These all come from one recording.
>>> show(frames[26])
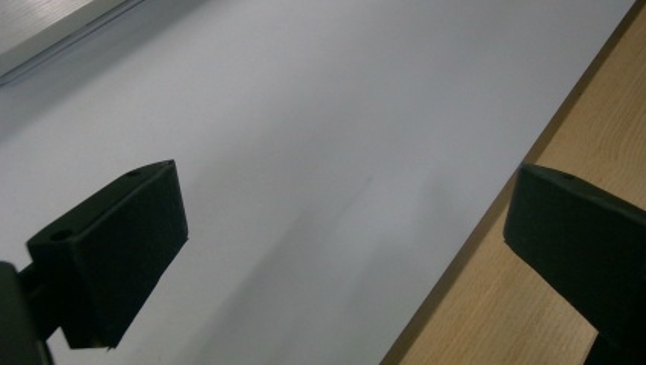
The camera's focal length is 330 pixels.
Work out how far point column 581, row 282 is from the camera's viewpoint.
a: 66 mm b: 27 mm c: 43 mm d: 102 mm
a: 66 mm
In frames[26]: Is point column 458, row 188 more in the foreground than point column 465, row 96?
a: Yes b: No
a: Yes
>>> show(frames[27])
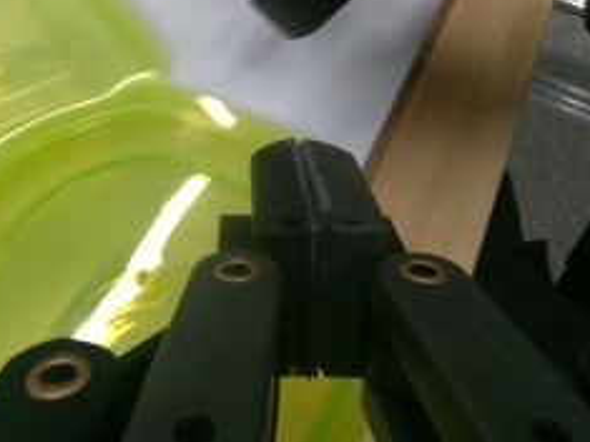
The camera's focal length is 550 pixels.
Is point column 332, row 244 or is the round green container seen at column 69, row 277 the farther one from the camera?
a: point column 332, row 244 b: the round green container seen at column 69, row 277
b: the round green container seen at column 69, row 277
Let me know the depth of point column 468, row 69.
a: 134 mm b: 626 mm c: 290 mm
c: 290 mm
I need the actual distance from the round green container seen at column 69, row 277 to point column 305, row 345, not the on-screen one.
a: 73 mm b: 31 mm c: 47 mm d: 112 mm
d: 112 mm
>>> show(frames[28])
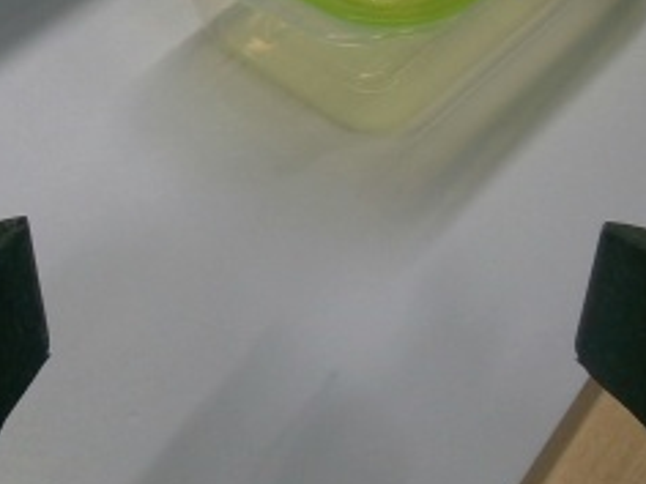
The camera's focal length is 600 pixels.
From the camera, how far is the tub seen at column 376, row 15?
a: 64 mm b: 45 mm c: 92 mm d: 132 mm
d: 132 mm
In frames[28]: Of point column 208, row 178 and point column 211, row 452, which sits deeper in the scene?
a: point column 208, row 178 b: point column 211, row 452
a: point column 208, row 178
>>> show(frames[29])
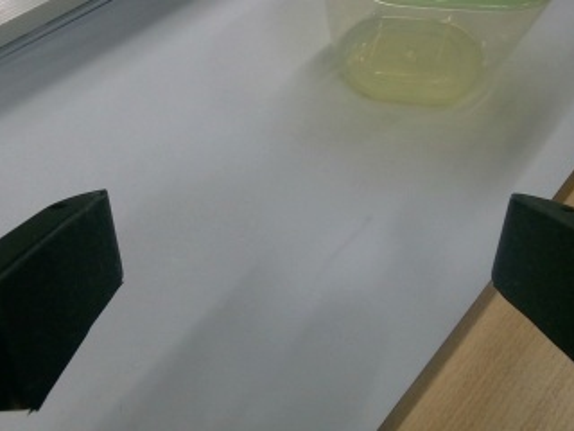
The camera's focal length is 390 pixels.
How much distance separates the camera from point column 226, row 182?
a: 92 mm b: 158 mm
b: 158 mm
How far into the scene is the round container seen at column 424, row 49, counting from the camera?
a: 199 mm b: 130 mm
a: 199 mm
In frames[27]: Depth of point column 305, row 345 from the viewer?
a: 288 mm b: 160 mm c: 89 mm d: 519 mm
c: 89 mm
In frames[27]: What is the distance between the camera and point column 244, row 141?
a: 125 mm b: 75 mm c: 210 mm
c: 210 mm
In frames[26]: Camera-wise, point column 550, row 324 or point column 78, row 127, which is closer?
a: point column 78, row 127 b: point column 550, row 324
b: point column 550, row 324
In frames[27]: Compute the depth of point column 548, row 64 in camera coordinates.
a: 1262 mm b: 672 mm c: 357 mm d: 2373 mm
a: 1262 mm
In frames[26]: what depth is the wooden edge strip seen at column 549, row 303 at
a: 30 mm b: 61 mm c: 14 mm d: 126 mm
d: 126 mm
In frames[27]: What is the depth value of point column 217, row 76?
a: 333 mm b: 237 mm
b: 237 mm
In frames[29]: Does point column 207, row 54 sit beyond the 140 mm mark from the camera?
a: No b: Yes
b: Yes
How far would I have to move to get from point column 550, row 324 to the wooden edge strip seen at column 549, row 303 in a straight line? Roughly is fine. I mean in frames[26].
8 mm
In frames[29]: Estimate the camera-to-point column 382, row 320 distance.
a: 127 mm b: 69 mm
a: 127 mm
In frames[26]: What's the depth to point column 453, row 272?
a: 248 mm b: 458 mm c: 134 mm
c: 134 mm
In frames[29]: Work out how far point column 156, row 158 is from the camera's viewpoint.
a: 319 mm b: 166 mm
b: 166 mm
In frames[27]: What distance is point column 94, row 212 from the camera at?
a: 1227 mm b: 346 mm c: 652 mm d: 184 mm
d: 184 mm
